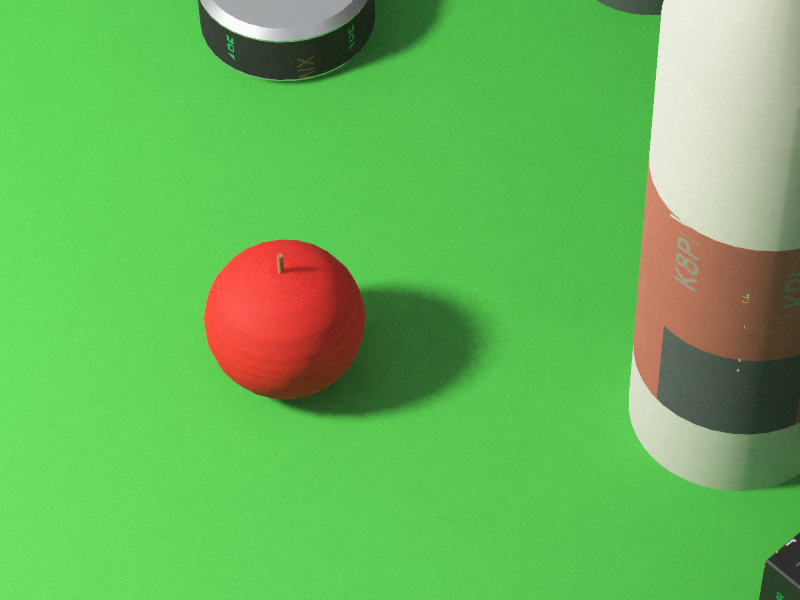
Q1. How far into the scene is the spot at (64, 251), counting from the camera?
A. 615 millimetres
B. 2318 millimetres
C. 1194 millimetres
A1. C

Q2. Is the spot at (644, 143) in excess of 2200 millimetres from the lens?
A. Yes
B. No
A2. B

Q3. Measure how far the spot at (293, 375) and the spot at (64, 251) are from each other.
A. 320 millimetres
B. 152 millimetres
A3. B

Q4. Along the viewing direction, how far away is the spot at (67, 287)?
A. 2131 millimetres
B. 654 millimetres
C. 1180 millimetres
A4. C

Q5. So how far away from us is the spot at (655, 273) in this picture?
A. 1035 millimetres
B. 551 millimetres
C. 1944 millimetres
D. 3651 millimetres
A5. A

